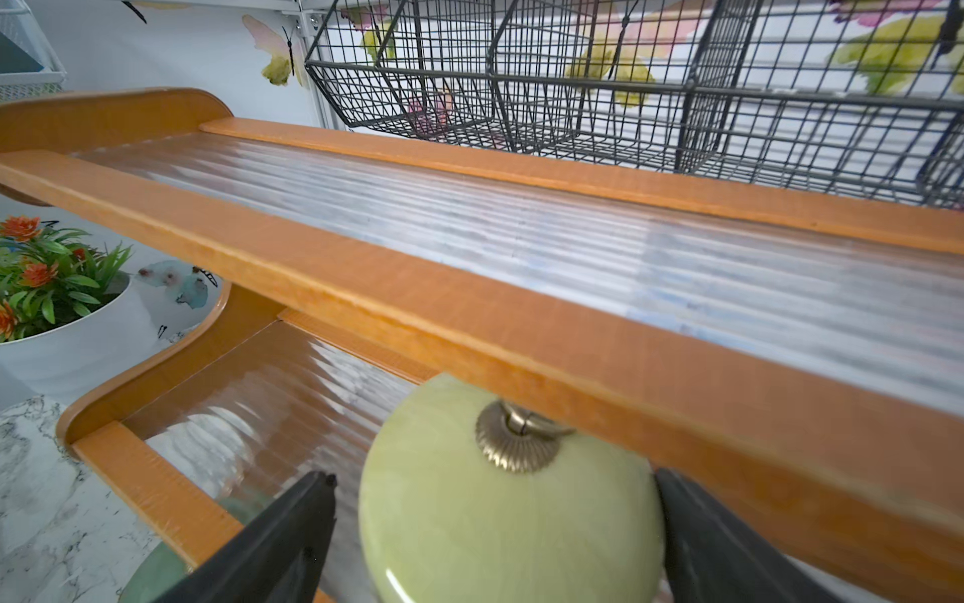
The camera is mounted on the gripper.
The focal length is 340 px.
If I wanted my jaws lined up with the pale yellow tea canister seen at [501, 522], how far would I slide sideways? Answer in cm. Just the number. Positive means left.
-0.3

